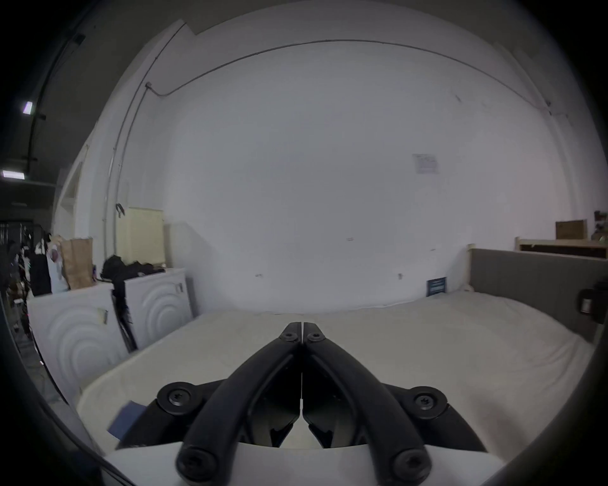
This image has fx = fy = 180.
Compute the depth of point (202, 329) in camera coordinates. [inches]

About 33.3 inches.

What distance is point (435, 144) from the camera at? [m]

About 1.033 metres.

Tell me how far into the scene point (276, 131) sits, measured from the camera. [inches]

About 46.9 inches.

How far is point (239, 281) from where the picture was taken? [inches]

About 49.4 inches.

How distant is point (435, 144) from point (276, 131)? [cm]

About 125.9 centimetres.

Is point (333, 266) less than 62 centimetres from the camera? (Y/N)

N.

